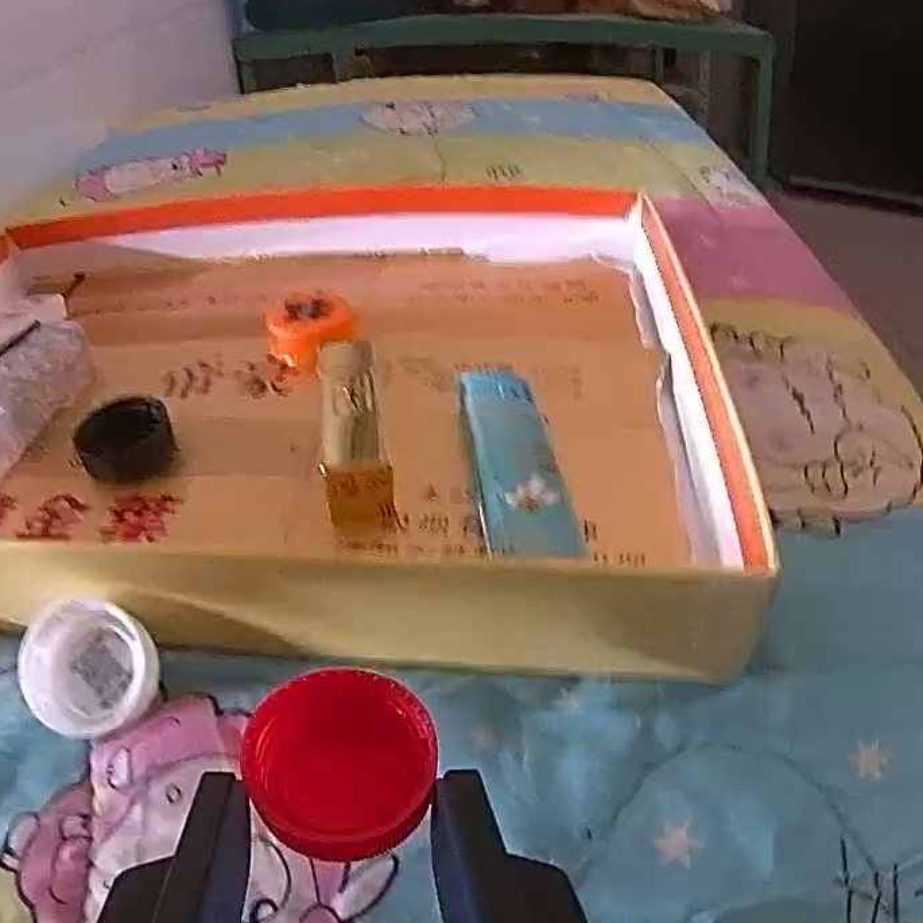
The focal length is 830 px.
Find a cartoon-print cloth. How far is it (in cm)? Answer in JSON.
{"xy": [888, 810], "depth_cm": 14.0}
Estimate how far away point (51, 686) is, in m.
0.18
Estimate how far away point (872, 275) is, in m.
1.45
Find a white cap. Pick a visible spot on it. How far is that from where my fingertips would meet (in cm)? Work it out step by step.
Where the fingertips would meet: pixel (351, 810), depth ≈ 12.9 cm
White cap: pixel (86, 664), depth ≈ 18.1 cm
Forward = object depth - fingertip depth = 18.1 - 12.9 = 5.2 cm
Right of the fingertips ≈ -6.0 cm
Down from the fingertips ≈ -1.8 cm
Total distance = sqrt(forward^2 + right^2 + down^2) = sqrt(5.2^2 + (-6.0)^2 + (-1.8)^2) = 8.1 cm
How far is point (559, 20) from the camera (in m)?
0.97
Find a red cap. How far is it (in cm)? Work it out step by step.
Position in the image: (341, 749)
Edge pixels: (240, 764), (437, 764)
Span in the image = 437 - 240 = 197 px
Real span ≈ 3.0 cm
Distance = focal length * real span / span in the image = 830 * 3.0 / 197 = 12.6 cm
